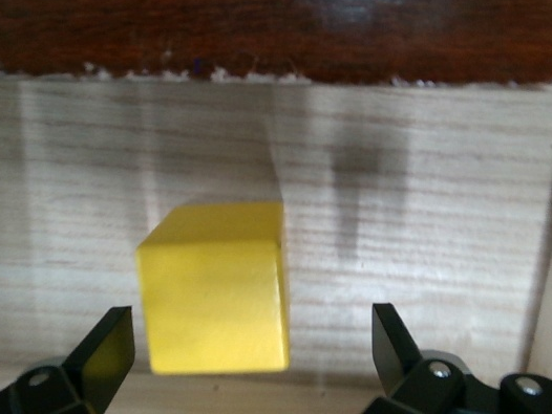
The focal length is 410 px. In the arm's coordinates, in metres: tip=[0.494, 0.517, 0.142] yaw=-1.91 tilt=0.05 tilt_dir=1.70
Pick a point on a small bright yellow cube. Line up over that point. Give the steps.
Small bright yellow cube: at (217, 285)
Spot straight below the gripper: (252, 311)
Error right in the image ≈ -0.007 m
Error up in the image ≈ 0.026 m
Image right, in the arm's axes = (cos(yaw), sin(yaw)) = (cos(-1.91), sin(-1.91)) = (-0.333, -0.943)
Image up, in the arm's axes = (-sin(yaw), cos(yaw)) = (0.943, -0.333)
Move = error right × image right + error up × image up = -0.007 × (-0.333, -0.943) + 0.026 × (0.943, -0.333) = (0.027, -0.002) m
New position = tip + move = (0.494, 0.517) + (0.027, -0.002) = (0.521, 0.515) m
Distance to move = √(0.027² + (-0.002)²) = 0.027 m
Lined up before the move (within 0.02 m)? 0.027 ≥ 0.02, so no
